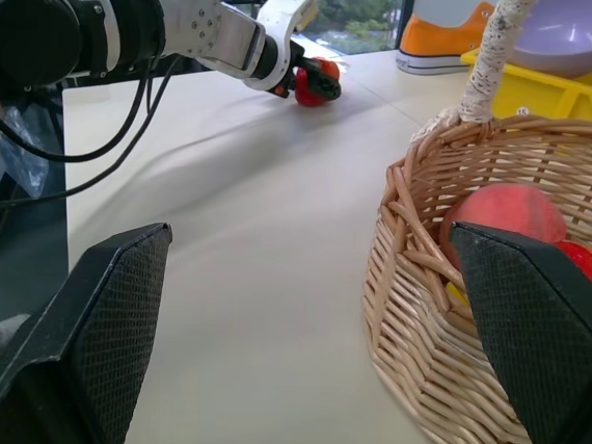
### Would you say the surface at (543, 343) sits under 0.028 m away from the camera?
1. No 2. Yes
1.

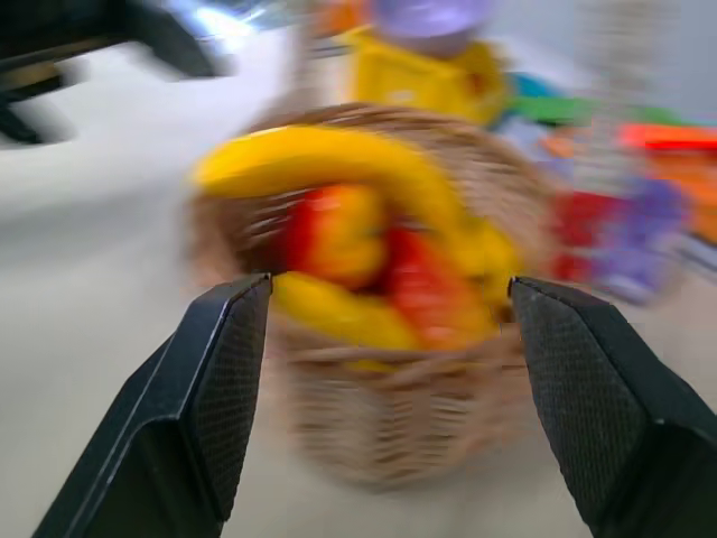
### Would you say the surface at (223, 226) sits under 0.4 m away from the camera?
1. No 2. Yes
2.

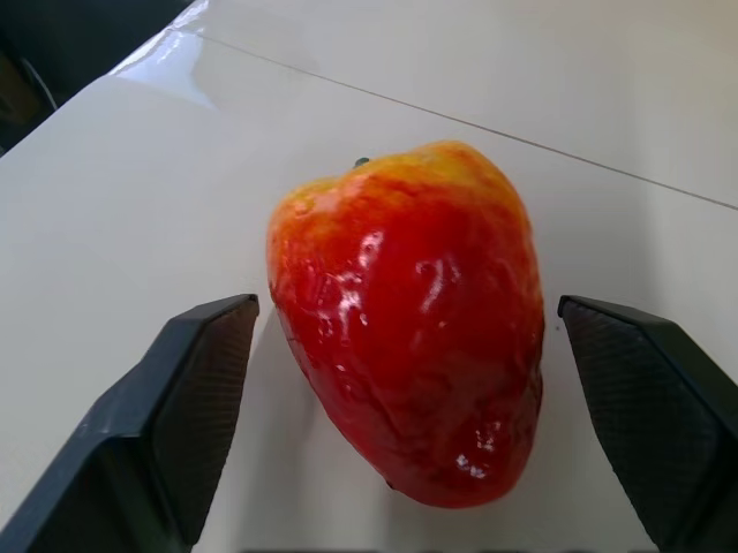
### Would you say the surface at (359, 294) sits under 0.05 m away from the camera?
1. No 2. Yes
1.

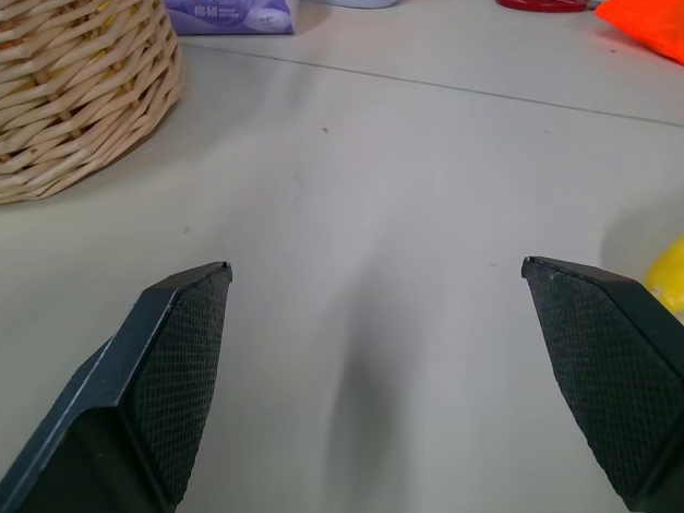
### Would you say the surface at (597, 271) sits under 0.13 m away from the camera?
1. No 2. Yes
2.

